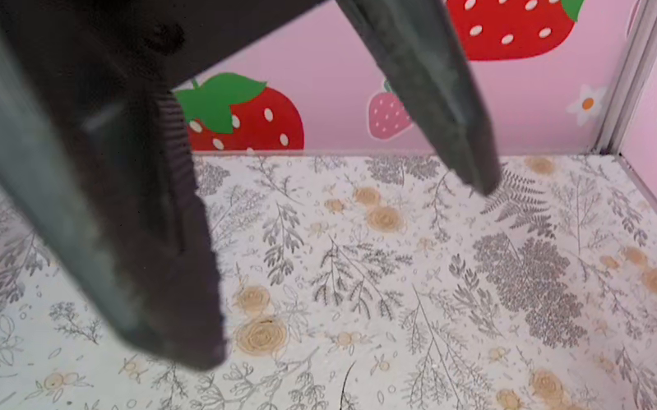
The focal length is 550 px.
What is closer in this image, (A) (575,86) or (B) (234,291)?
(B) (234,291)

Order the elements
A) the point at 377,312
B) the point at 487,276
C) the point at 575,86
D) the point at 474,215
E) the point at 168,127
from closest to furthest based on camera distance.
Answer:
1. the point at 168,127
2. the point at 377,312
3. the point at 487,276
4. the point at 474,215
5. the point at 575,86

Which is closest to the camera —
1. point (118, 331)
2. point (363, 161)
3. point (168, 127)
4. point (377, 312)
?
point (118, 331)

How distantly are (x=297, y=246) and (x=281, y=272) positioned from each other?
3.7 centimetres

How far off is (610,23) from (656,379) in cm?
44.8

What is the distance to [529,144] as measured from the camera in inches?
30.24

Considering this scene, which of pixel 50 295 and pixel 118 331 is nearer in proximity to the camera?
pixel 118 331

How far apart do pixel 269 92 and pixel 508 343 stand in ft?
1.327

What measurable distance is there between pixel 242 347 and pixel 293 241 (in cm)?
12.4

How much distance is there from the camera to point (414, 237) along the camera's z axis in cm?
57.6

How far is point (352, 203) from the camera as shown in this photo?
61.8 centimetres

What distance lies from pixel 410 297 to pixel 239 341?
0.149 m

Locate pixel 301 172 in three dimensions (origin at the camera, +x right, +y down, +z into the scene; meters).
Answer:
(-0.022, -0.032, 0.656)

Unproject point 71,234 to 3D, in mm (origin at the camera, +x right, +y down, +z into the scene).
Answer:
(-24, 3, 63)

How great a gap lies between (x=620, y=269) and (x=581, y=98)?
0.945 ft

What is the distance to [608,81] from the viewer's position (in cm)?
71.8

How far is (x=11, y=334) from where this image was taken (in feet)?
1.602

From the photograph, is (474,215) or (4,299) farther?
(474,215)

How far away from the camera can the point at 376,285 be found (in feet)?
1.724

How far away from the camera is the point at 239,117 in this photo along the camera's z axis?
0.725 metres

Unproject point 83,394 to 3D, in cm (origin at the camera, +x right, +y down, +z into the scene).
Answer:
(-16.4, 12.8, 44.6)

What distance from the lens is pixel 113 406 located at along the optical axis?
1.440 feet

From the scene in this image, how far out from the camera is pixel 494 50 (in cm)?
68.8
